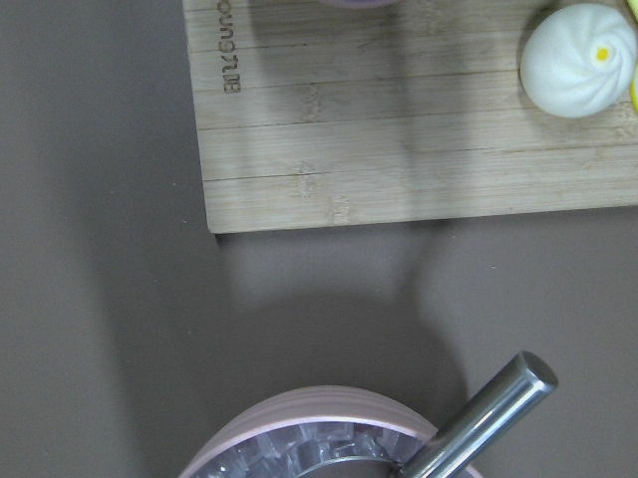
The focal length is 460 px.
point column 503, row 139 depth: 11 in
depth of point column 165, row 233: 12 in
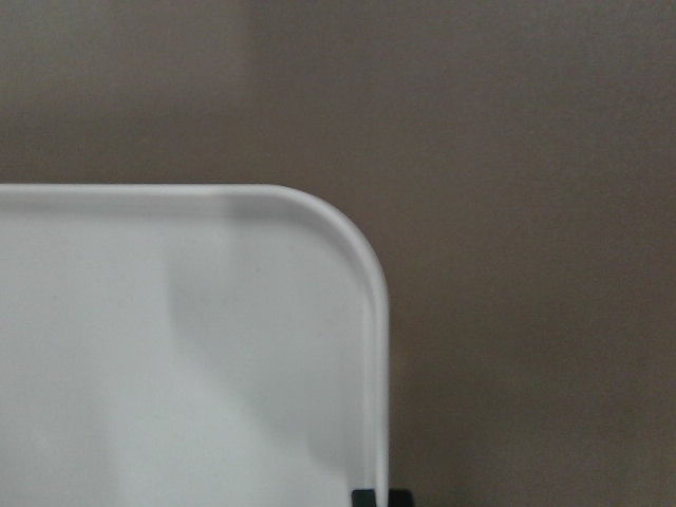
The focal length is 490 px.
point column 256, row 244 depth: 9 in
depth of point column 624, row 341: 7 in
